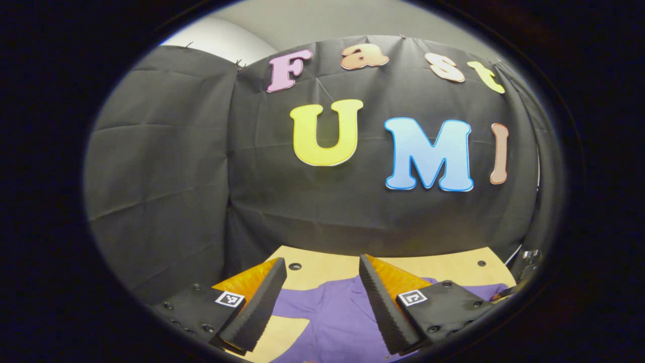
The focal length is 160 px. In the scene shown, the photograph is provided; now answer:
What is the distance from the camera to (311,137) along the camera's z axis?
2.354 ft

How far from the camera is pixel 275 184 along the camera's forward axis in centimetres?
80.2

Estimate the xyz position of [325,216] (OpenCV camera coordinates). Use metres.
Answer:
(0.015, 0.163, 0.736)

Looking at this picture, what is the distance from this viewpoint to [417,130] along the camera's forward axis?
54.6 centimetres

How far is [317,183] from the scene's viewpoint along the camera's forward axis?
0.731 metres

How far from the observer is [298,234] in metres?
0.798

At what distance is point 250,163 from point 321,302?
84.3 centimetres

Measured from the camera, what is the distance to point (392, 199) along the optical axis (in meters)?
0.624

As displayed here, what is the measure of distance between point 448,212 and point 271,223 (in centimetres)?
89.7

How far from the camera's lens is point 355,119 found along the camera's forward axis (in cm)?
63.7

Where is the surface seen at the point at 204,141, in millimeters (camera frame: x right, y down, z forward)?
(-743, -318, 789)

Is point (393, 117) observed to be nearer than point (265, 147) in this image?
Yes

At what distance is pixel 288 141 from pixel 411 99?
0.639 metres

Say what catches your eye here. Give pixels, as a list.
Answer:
- shirt (335, 315)

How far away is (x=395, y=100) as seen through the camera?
21.96 inches

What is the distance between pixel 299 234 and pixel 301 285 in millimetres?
327
